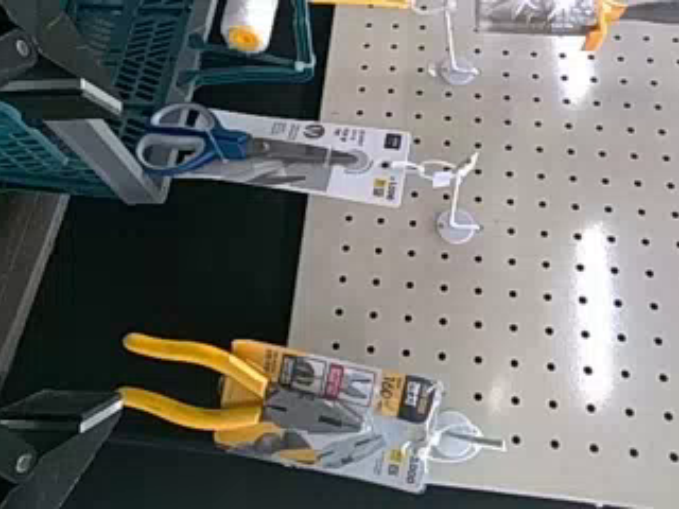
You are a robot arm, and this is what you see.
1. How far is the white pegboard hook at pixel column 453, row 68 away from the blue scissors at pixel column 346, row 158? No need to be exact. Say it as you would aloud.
Twenty centimetres
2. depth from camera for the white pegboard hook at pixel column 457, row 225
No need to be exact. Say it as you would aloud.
Forty-one centimetres
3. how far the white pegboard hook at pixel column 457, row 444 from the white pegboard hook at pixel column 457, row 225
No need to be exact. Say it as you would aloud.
Eighteen centimetres
